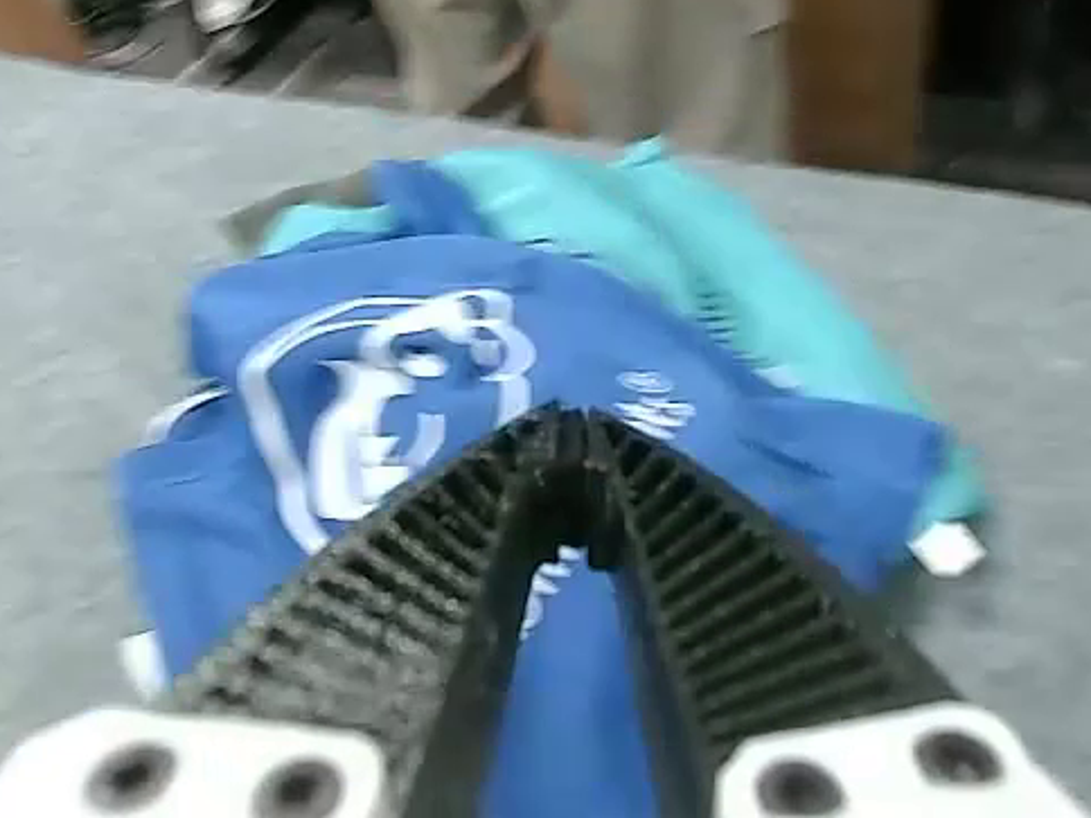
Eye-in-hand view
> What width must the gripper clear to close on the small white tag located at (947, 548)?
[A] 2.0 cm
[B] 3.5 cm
A
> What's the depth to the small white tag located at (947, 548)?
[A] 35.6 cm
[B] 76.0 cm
A
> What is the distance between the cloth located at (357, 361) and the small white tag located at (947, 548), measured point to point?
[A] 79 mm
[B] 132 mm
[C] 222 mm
C
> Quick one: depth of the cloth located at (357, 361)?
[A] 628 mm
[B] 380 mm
B
